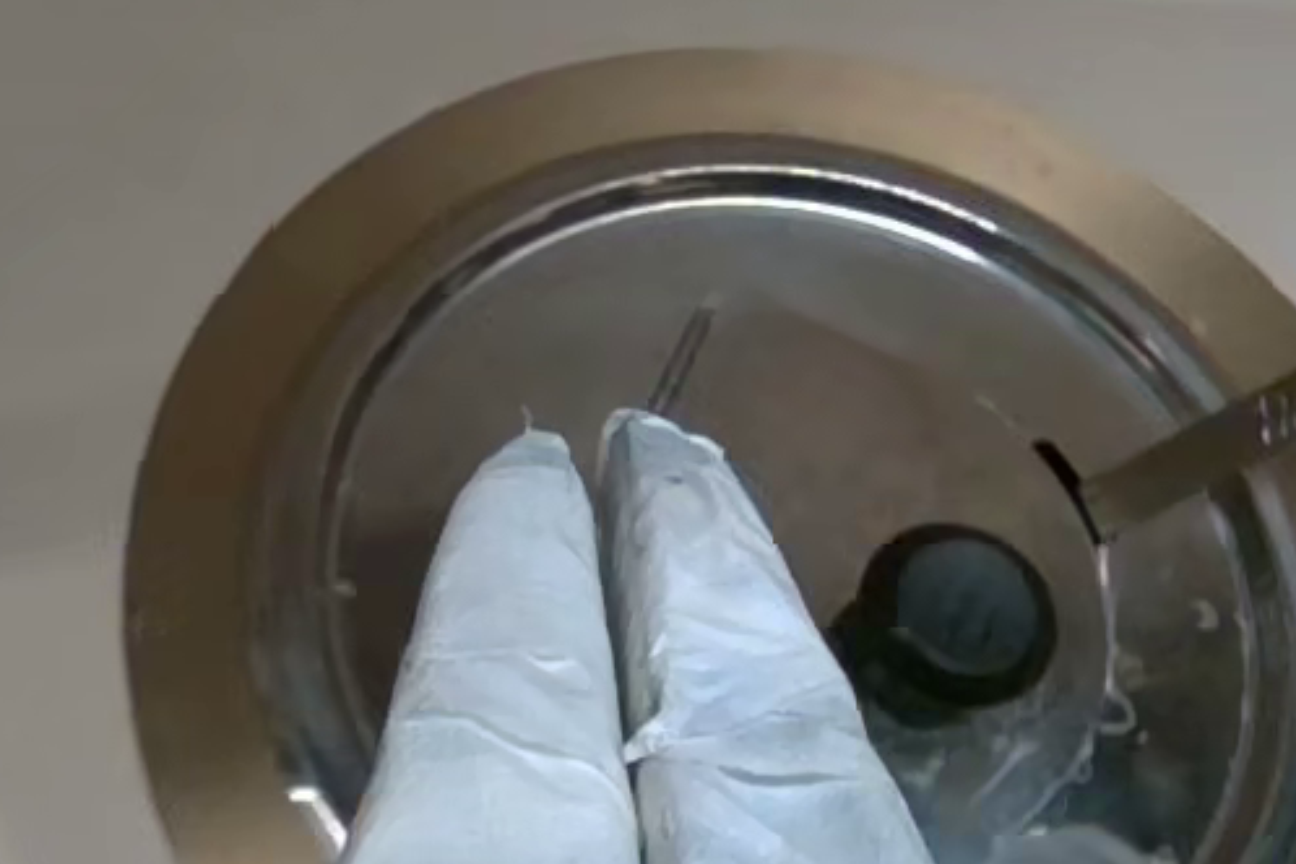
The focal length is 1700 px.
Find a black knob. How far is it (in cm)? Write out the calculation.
Position in the image: (943, 633)
Edge pixels: (900, 538), (984, 706)
Span in the image = √((984 − 900)² + (706 − 538)²) = 188 px
Real span ≈ 4.0 cm
Distance = focal length × real span / span in the image = 1700 × 4.0 / 188 = 36.2 cm
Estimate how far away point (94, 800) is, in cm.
35.3
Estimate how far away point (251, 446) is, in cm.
38.8
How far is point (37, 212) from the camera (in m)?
0.41
